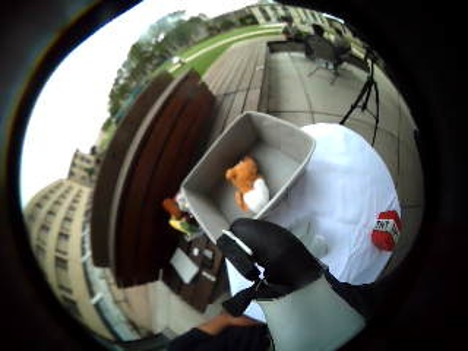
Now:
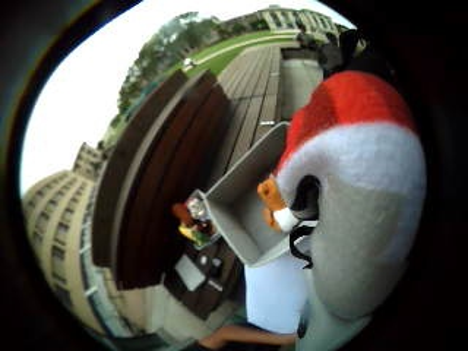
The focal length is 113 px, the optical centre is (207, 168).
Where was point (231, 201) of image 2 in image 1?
[209, 189]
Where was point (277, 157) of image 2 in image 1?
[248, 145]
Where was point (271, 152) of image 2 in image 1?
[242, 144]
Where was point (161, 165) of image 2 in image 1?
[150, 164]
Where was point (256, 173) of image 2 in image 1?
[231, 161]
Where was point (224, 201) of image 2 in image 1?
[202, 189]
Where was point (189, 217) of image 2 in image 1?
[177, 210]
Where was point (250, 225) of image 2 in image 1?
[227, 211]
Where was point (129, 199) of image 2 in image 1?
[122, 198]
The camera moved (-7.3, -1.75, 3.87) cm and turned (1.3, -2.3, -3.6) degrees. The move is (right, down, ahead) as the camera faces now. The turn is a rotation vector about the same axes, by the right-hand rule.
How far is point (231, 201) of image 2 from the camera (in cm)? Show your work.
Same point in image 1: (209, 189)
Lens distortion: small
With the camera's turn undone = (209, 189) rotated by (-1.3, 2.3, 3.6) degrees = (212, 192)
Shift in x = 212 − 231 = -19 px
Pixels from centre = 212 − 207 = 5 px
Depth = (focal length × move right − pixels from centre × move ahead) / shift = (113 × (-7.3) − 5 × 3.87) / (-19) = (-824.9 − 19.35) / (-19) = -844.25 / (-19) = 44.4 cm
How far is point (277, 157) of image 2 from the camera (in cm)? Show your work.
Same point in image 1: (248, 145)
Lens distortion: too large to triangulate
Depth ≈ 38.6 cm
